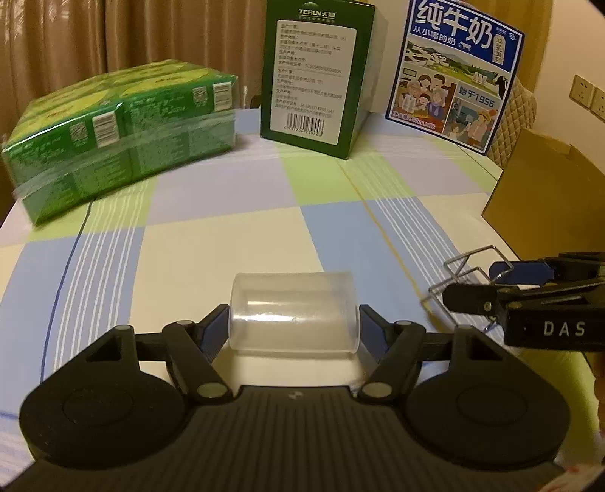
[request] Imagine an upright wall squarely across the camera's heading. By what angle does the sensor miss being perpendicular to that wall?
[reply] 45 deg
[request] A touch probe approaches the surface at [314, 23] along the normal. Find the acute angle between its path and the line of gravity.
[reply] 89 deg
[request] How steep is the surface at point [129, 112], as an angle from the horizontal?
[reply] 81 deg
